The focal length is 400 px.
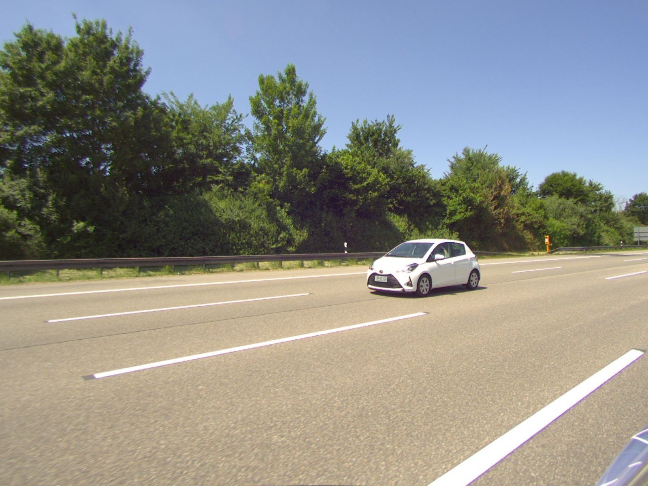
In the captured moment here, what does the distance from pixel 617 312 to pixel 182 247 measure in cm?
1984

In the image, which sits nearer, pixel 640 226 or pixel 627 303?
pixel 627 303

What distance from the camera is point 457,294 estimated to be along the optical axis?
10.9 m

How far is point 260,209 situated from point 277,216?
1.27 m

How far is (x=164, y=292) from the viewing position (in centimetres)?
1088

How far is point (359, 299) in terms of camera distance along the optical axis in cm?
989

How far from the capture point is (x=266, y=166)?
3020cm

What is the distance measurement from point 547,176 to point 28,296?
71.4 meters

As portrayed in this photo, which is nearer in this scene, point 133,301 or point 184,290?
point 133,301

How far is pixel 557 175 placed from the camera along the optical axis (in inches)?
2516

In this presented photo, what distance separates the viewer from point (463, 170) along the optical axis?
54.5 m

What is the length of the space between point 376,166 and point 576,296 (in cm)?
2896

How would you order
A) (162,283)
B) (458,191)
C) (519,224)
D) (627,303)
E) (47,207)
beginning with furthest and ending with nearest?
(519,224), (458,191), (47,207), (162,283), (627,303)

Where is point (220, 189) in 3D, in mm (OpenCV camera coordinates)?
(-7125, -3530, 27632)

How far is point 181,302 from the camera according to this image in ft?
30.4

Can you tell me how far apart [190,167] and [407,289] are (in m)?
22.6

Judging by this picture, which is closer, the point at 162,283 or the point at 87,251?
the point at 162,283

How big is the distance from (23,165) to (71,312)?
20.8 metres

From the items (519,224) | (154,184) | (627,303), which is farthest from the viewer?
(519,224)

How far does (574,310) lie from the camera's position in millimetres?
8349

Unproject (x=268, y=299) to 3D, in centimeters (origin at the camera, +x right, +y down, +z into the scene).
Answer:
(-134, 131, 969)

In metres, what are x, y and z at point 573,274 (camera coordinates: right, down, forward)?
(10.47, 1.28, 16.94)

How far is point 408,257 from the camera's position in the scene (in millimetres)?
11042
